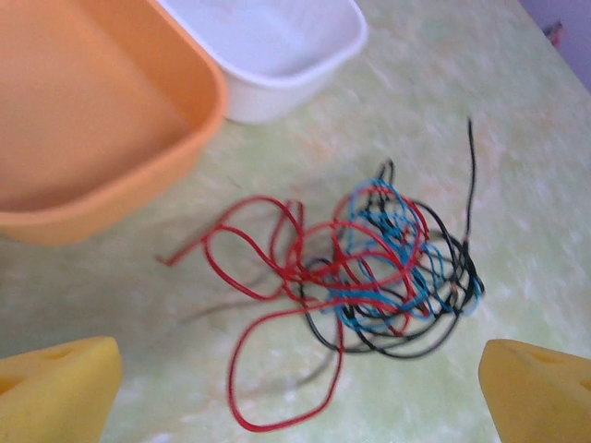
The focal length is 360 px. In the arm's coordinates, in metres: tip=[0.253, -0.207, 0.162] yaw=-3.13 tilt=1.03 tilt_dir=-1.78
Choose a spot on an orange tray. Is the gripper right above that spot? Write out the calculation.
Orange tray: pixel (114, 99)
Going straight down, the gripper lands at: (215, 375)
Error right in the picture ≈ -0.099 m
Error up in the picture ≈ 0.184 m
Picture right, in the arm's axes = (cos(yaw), sin(yaw)) = (cos(-3.13), sin(-3.13)) = (-1.000, -0.012)
Picture up, in the arm's axes = (-sin(yaw), cos(yaw)) = (0.012, -1.000)
Move = error right × picture right + error up × picture up = -0.099 × (-1.000, -0.012) + 0.184 × (0.012, -1.000) = (0.101, -0.183) m
Goal = tip + move = (0.253, -0.207) + (0.101, -0.183) = (0.354, -0.390) m
Length of the move = √(0.101² + (-0.183)²) = 0.209 m
Lined up (within 0.02 m)? 0.209 ≥ 0.02, so no
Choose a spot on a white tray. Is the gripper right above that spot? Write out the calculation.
White tray: pixel (280, 50)
Going straight down, the gripper lands at: (215, 375)
Error right in the picture ≈ 0.025 m
Error up in the picture ≈ 0.292 m
Picture right, in the arm's axes = (cos(yaw), sin(yaw)) = (cos(-3.13), sin(-3.13)) = (-1.000, -0.012)
Picture up, in the arm's axes = (-sin(yaw), cos(yaw)) = (0.012, -1.000)
Move = error right × picture right + error up × picture up = 0.025 × (-1.000, -0.012) + 0.292 × (0.012, -1.000) = (-0.021, -0.292) m
Goal = tip + move = (0.253, -0.207) + (-0.021, -0.292) = (0.232, -0.499) m
Length of the move = √((-0.021)² + (-0.292)²) = 0.293 m
Lined up (within 0.02 m)? 0.293 ≥ 0.02, so no
